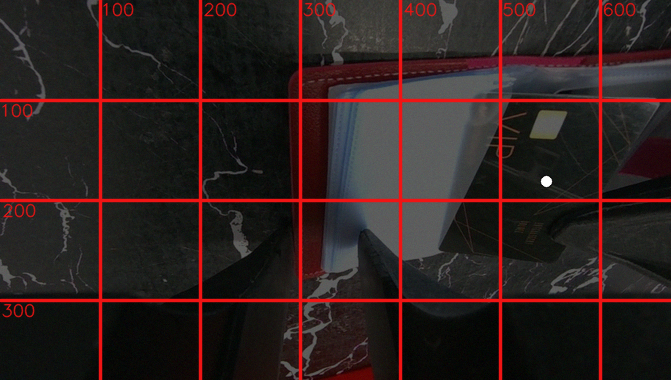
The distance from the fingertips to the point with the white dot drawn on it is 91 mm.
